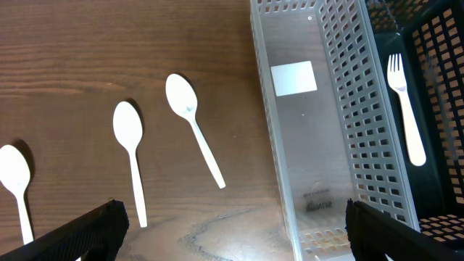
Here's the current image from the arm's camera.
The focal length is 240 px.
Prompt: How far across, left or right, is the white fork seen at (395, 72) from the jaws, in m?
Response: 0.233 right

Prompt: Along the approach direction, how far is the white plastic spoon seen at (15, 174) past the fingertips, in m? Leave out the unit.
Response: 0.179

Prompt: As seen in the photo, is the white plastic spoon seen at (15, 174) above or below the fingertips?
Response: above

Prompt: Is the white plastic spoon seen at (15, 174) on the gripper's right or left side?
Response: left

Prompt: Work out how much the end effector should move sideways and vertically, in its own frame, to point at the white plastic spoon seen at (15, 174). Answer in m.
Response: 0.288 left and 0.115 down

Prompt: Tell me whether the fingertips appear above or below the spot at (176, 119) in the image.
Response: below

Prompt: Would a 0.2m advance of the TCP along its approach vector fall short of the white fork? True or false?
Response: true

